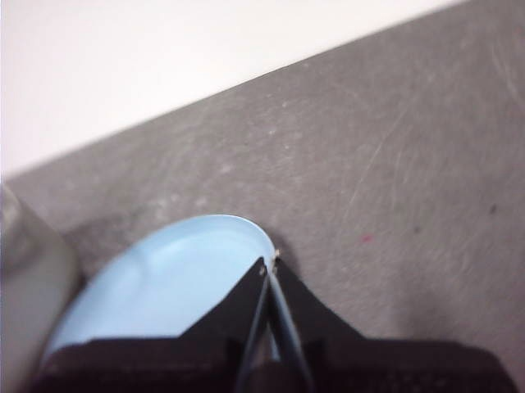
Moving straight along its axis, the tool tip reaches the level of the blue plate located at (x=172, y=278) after 176 millimetres.
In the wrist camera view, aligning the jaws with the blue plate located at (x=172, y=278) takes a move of 88 millimetres left and 123 millimetres down.
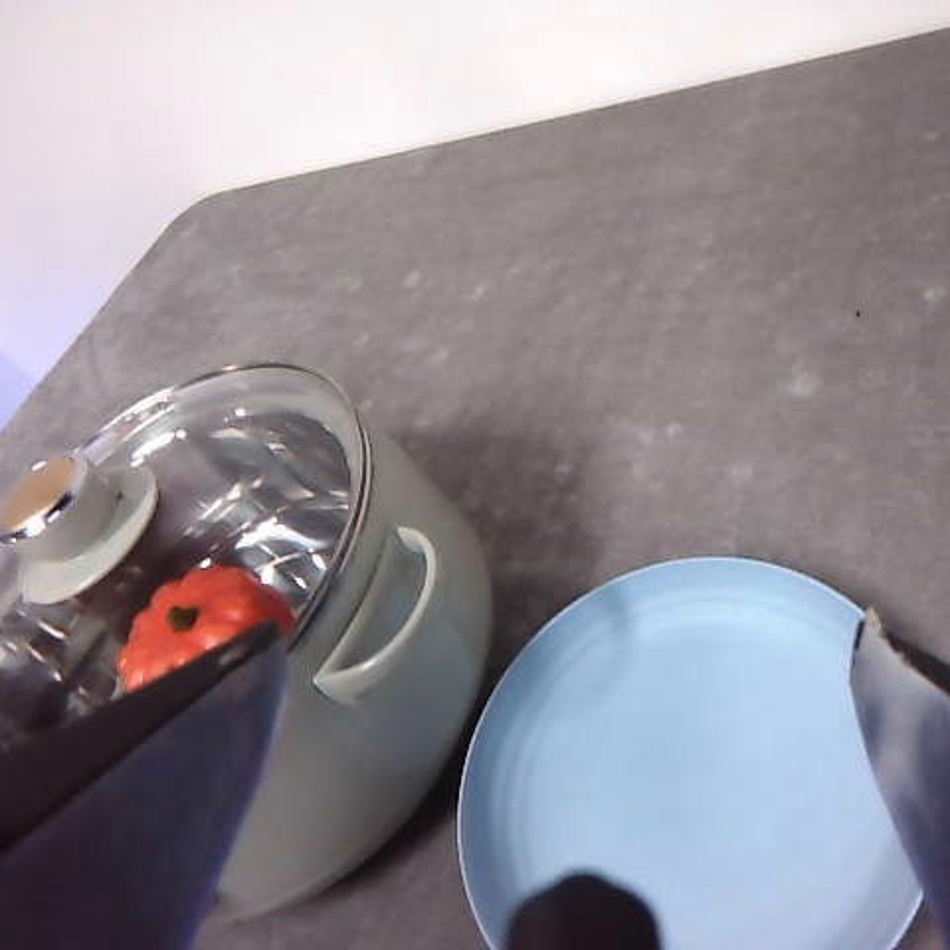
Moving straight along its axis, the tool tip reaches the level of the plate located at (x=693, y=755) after 199 millimetres.
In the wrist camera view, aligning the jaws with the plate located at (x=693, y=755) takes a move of 54 millimetres right and 180 millimetres down.
